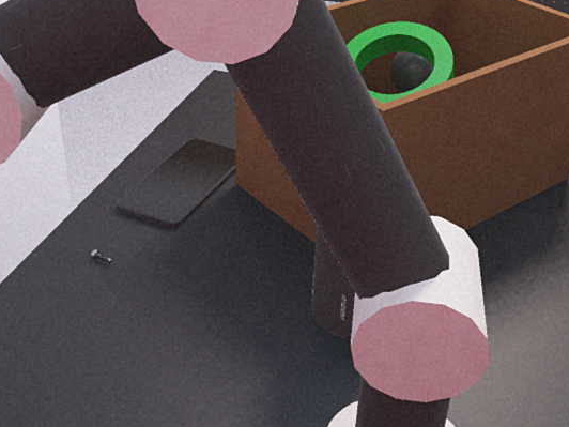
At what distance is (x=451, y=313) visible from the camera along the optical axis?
1.372ft

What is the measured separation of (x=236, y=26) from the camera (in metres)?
0.346

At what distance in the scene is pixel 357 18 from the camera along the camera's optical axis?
84.8 centimetres

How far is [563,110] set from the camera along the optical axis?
2.673 feet

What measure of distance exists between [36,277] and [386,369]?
0.392 metres

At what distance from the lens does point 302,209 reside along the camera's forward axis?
777 millimetres

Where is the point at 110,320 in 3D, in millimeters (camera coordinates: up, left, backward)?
(-89, 145, -681)

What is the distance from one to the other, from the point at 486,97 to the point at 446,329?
348 mm

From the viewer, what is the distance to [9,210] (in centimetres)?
116.8

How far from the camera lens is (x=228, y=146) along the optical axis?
92.7 cm

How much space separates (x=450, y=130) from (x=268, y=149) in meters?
0.178

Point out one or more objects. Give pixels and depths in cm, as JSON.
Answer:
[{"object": "phone", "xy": [180, 183], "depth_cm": 84.4}]

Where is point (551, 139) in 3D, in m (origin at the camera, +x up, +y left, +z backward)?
(0.074, -0.269, -0.827)

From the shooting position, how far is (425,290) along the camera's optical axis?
0.424 metres

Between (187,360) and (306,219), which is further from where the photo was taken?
(306,219)
